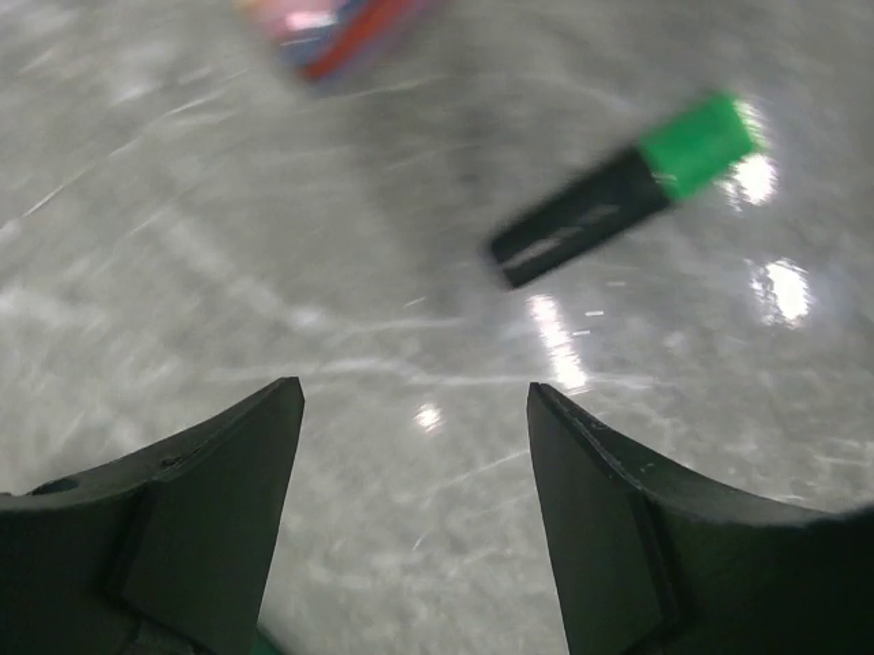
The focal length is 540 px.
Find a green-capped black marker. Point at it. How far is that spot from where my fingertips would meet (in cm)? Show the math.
Where the fingertips would meet: at (413, 394), depth ≈ 14.9 cm
Green-capped black marker: at (690, 150), depth ≈ 18.4 cm
Forward = object depth - fingertip depth = 18.4 - 14.9 = 3.5 cm
Right of the fingertips ≈ 9.5 cm
Down from the fingertips ≈ -8.0 cm
Total distance = sqrt(forward^2 + right^2 + down^2) = sqrt(3.5^2 + 9.5^2 + (-8.0)^2) = 12.9 cm
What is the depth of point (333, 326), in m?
0.266
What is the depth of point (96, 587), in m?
0.062
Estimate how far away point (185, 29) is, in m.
0.234
